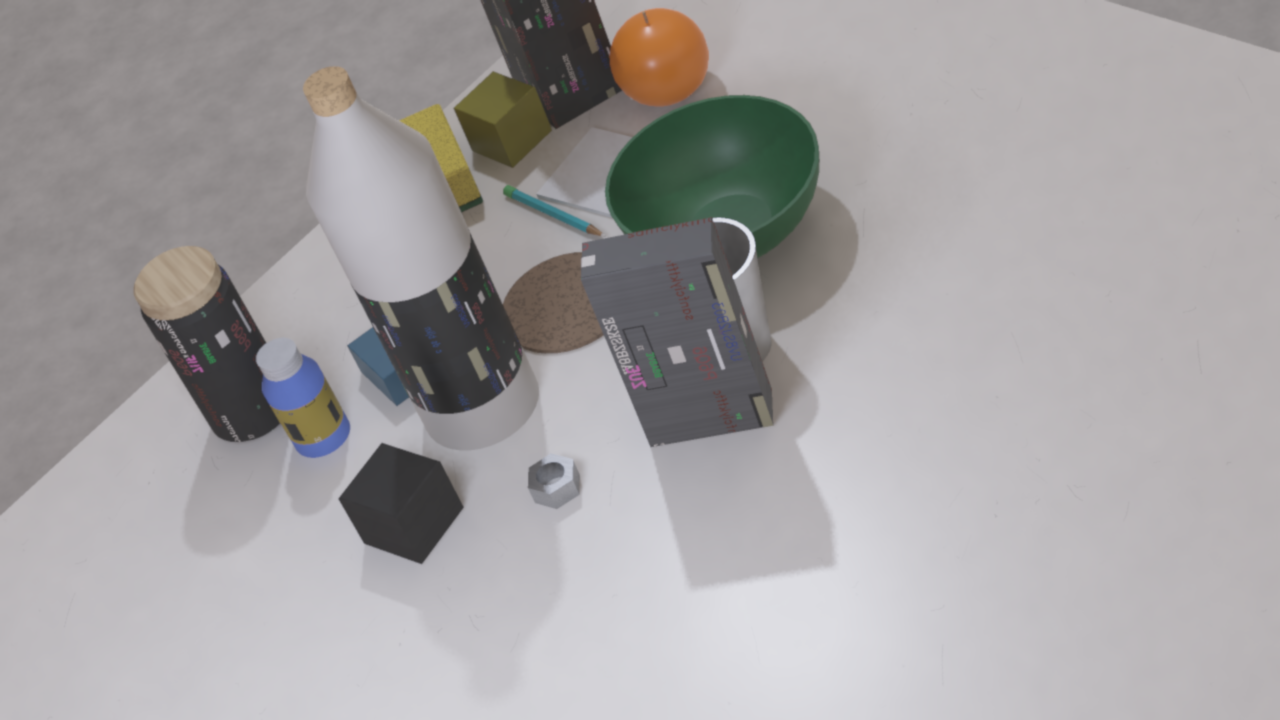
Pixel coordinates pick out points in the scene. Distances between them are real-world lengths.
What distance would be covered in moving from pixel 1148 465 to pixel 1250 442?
0.065 metres

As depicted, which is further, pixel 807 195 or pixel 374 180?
pixel 807 195

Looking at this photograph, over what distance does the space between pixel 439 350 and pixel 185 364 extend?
20.4 centimetres

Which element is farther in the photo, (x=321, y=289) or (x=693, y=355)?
(x=321, y=289)

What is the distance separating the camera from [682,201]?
174.4 cm

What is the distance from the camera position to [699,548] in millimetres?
1520

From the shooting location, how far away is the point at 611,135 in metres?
1.827

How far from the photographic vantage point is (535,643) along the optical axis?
1.503 meters

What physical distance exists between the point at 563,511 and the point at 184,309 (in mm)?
301

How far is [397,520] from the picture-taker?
60.69 inches

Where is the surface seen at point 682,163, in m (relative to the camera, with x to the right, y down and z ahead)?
(0.032, -0.149, 1.749)

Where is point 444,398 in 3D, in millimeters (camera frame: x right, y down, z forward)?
(-136, 27, 1599)

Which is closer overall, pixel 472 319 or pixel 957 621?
pixel 957 621

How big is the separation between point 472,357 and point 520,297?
15.7 centimetres

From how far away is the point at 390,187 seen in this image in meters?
1.472

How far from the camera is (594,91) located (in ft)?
6.081

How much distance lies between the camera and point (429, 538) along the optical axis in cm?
157.6

